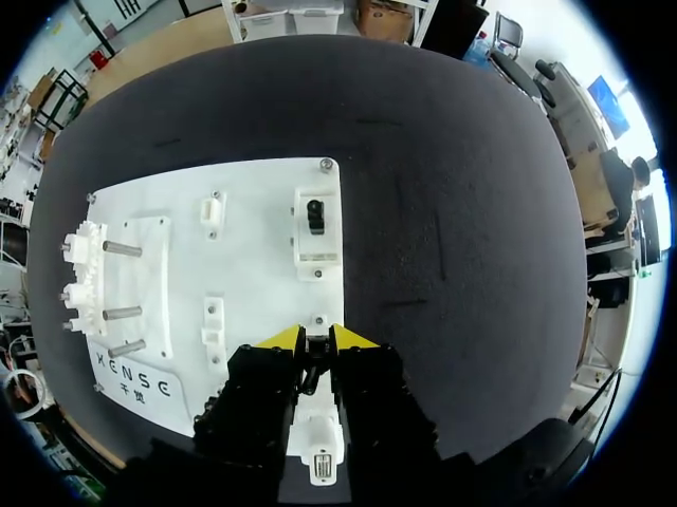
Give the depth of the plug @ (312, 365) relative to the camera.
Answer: 8.9 centimetres.
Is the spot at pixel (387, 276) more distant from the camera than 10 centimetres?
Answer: Yes.
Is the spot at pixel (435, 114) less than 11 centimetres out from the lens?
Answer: No.
